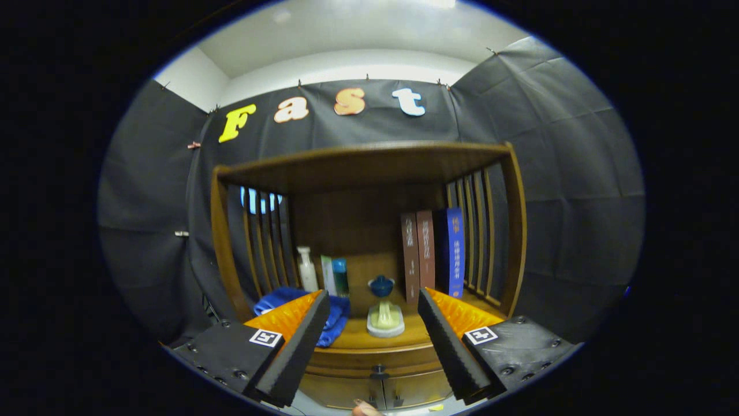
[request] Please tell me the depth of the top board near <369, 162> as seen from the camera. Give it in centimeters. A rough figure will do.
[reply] 32
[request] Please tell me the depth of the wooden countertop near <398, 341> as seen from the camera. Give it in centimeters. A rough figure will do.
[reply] 28
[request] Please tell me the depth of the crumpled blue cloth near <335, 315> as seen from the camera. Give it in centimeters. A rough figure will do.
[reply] 32
